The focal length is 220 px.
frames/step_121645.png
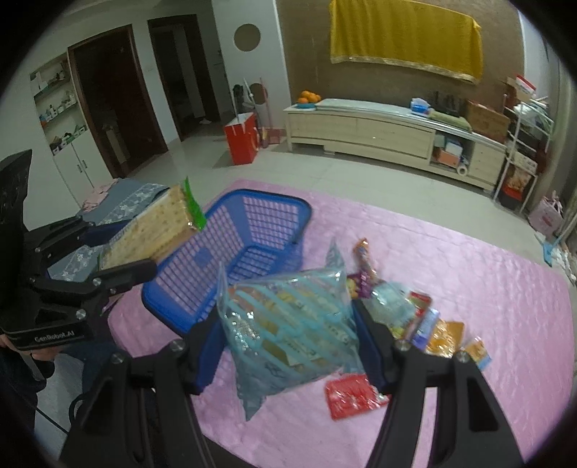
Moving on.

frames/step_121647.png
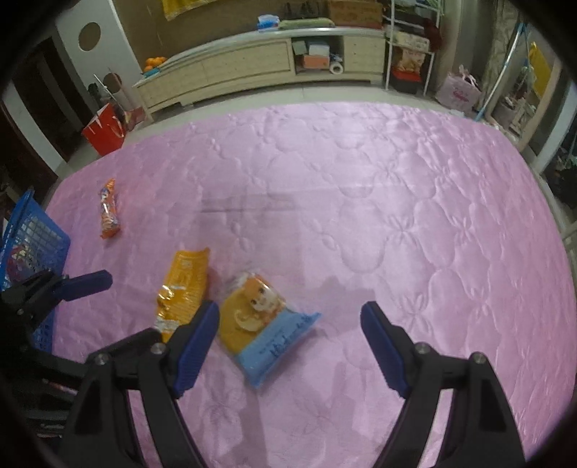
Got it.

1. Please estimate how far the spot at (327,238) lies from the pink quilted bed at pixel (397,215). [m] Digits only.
0.07
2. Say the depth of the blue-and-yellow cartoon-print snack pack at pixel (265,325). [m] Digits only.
0.14
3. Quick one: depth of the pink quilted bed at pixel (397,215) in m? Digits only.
0.19
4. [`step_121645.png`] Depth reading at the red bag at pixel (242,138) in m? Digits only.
1.48
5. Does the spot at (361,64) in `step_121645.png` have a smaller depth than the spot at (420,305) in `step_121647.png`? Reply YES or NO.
NO.
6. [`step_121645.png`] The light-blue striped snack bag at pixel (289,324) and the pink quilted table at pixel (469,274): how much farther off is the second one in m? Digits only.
0.24
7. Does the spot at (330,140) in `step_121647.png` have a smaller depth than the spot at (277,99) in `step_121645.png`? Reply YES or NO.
YES.
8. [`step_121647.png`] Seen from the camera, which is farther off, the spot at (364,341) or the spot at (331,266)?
spot at (331,266)
